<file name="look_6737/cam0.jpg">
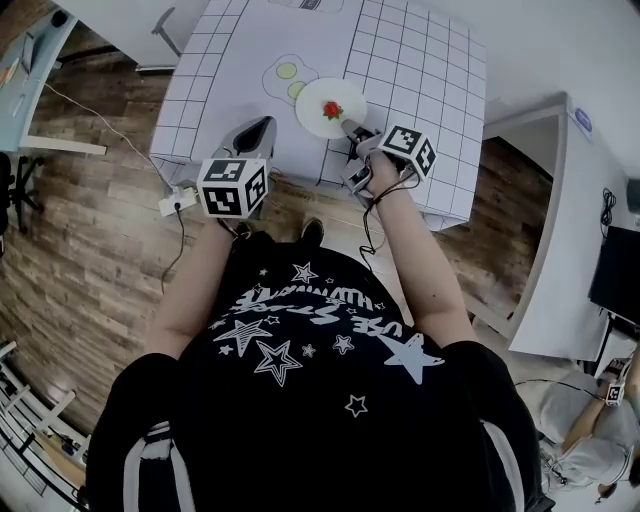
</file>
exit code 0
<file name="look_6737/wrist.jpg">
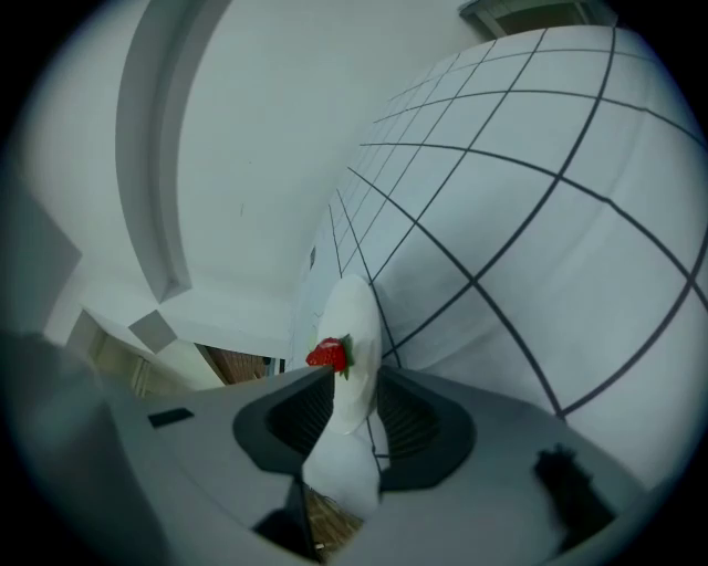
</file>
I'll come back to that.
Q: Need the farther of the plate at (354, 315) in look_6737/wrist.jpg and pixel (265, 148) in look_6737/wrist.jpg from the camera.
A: pixel (265, 148) in look_6737/wrist.jpg
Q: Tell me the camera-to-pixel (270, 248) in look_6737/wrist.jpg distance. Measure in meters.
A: ~0.622 meters
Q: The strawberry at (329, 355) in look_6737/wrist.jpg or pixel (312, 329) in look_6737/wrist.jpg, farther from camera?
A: pixel (312, 329) in look_6737/wrist.jpg
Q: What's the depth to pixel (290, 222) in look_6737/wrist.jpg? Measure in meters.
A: ~0.560 meters
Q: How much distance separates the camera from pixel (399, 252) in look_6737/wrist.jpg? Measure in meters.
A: ~0.130 meters
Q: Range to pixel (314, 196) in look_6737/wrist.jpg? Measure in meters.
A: ~0.504 meters
